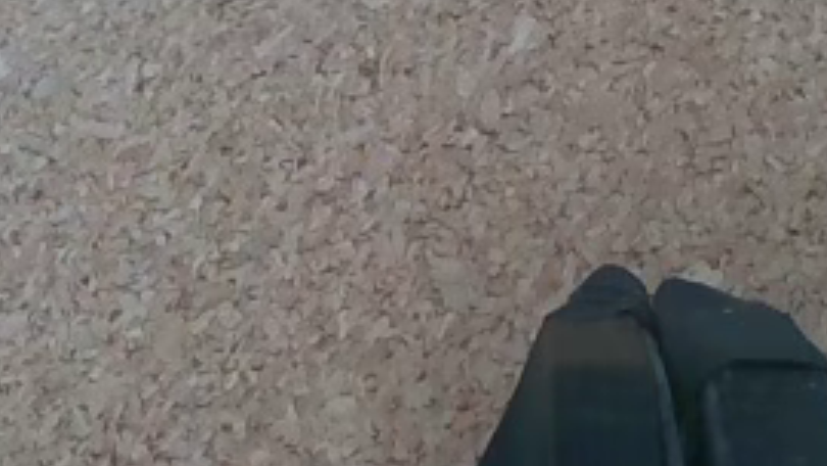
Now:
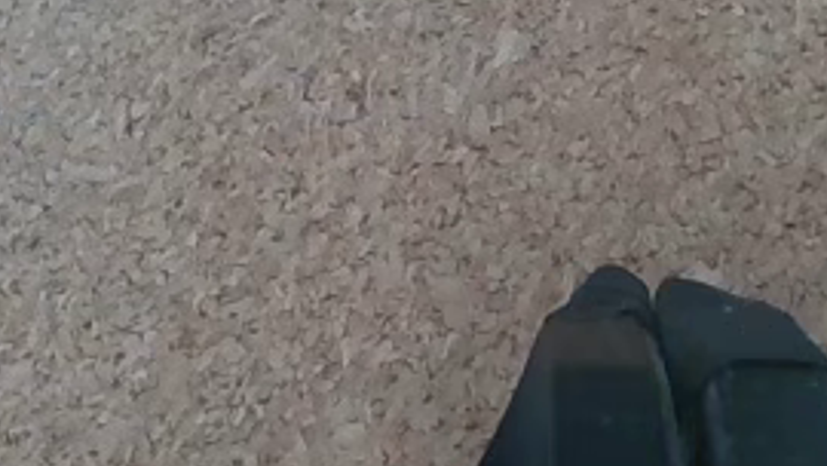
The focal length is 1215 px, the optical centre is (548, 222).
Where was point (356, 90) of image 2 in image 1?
[370, 66]
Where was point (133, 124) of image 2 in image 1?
[144, 83]
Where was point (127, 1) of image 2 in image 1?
out of view
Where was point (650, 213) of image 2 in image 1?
[656, 209]
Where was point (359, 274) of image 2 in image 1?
[361, 249]
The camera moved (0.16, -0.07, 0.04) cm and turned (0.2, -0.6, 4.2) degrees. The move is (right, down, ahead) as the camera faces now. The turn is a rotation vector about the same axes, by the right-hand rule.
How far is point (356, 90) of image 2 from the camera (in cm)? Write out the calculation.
Same point in image 1: (370, 66)
Lens distortion: small
Without the rotation = (370, 66) rotated by (-0.2, 0.6, -4.2) degrees = (372, 84)
Parallax in x = 372 − 356 = 16 px
Pixels from centre = 372 − 548 = -176 px
Depth = (focal length × move right − pixels from centre × move ahead) ÷ parallax = (1215 × 0.16 − (-176) × 0.04) ÷ 16 = (194.4 − (-7.04)) ÷ 16 = 201.44 ÷ 16 = 12.6 cm
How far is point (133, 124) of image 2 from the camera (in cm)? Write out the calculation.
Same point in image 1: (144, 83)
Lens distortion: small
Without the rotation = (144, 83) rotated by (-0.2, 0.6, -4.2) degrees = (149, 117)
Parallax in x = 149 − 133 = 16 px
Pixels from centre = 149 − 548 = -399 px
Depth = (focal length × move right − pixels from centre × move ahead) ÷ parallax = (1215 × 0.16 − (-399) × 0.04) ÷ 16 = (194.4 − (-15.96)) ÷ 16 = 210.36 ÷ 16 = 13.1 cm
